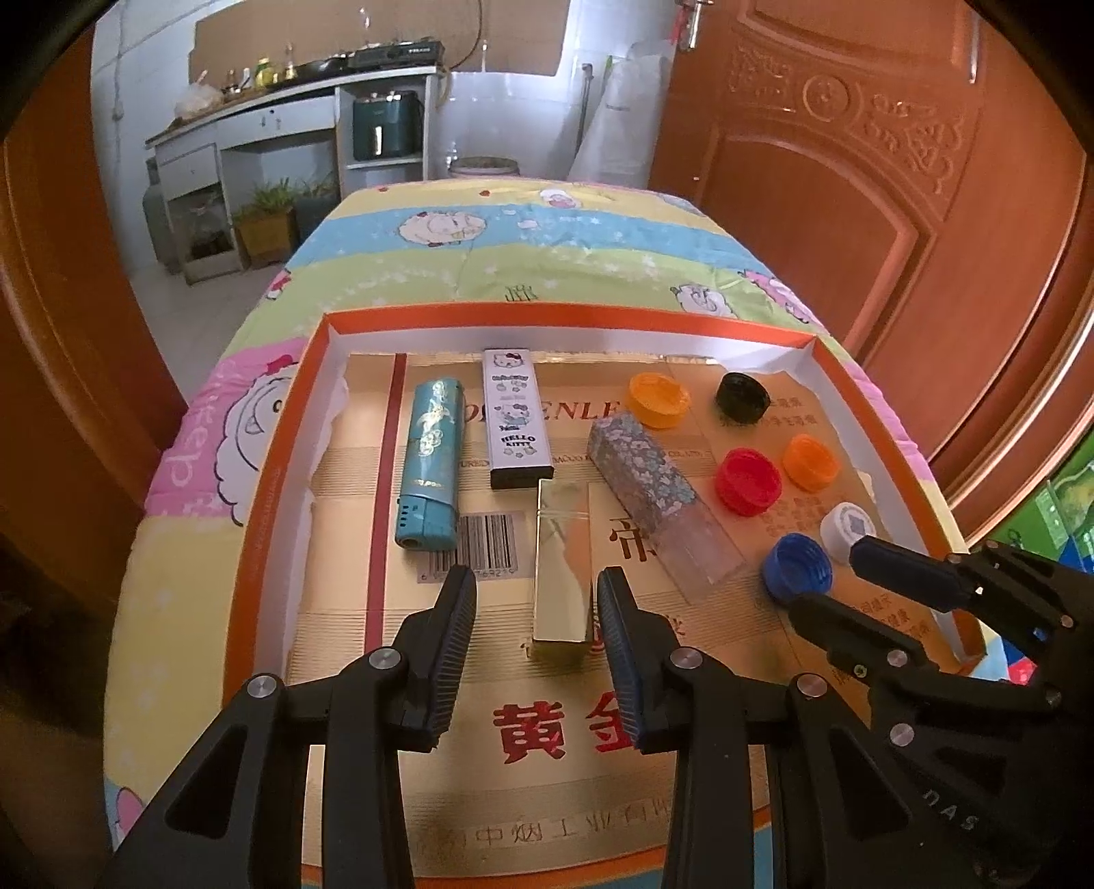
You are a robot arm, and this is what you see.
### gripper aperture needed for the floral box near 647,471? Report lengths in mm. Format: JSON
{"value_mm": 27}

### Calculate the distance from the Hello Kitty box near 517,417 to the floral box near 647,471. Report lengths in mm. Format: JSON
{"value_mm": 59}

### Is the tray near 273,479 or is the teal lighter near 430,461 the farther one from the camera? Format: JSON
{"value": "teal lighter"}

